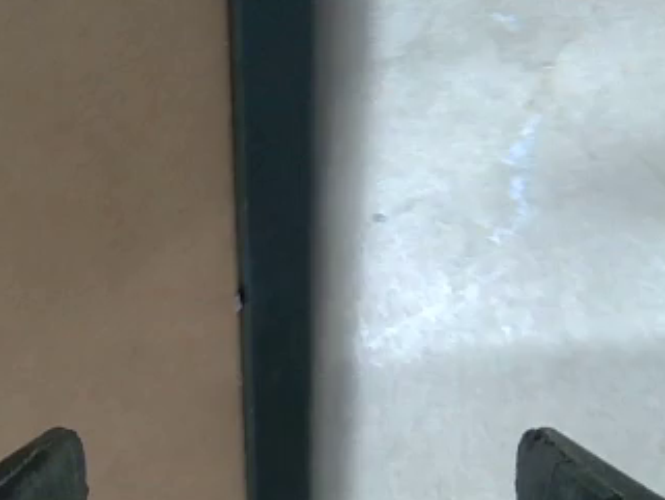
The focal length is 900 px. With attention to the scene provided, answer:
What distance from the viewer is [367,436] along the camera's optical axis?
239 millimetres

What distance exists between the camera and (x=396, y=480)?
0.791ft

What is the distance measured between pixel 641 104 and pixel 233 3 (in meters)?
0.091

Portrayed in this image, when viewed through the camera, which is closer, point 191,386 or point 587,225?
point 587,225

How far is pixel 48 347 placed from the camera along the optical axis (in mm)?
222

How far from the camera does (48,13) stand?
0.205m

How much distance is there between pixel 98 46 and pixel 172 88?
0.062 ft

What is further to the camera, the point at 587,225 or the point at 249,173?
the point at 249,173

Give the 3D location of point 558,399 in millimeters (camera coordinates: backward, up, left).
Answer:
(-215, -36, -54)

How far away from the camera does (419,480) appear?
0.782 ft

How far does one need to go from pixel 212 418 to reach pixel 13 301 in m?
0.064

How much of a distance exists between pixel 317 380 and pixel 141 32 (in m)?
0.097

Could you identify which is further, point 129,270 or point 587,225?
point 129,270

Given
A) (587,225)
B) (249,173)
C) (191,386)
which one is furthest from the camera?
(191,386)

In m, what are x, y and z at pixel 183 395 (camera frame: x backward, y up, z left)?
(-0.241, -0.040, 0.041)

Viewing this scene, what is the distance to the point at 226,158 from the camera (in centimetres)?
22.5

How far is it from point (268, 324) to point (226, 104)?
57 mm

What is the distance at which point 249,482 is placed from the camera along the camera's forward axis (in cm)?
26.0

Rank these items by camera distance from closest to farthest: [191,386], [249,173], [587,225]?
1. [587,225]
2. [249,173]
3. [191,386]

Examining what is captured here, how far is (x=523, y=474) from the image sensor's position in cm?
14.4

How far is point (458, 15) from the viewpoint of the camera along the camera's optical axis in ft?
0.622

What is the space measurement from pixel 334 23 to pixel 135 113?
52 millimetres

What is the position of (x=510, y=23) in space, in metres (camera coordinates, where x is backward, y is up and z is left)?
(-0.187, 0.045, -0.035)
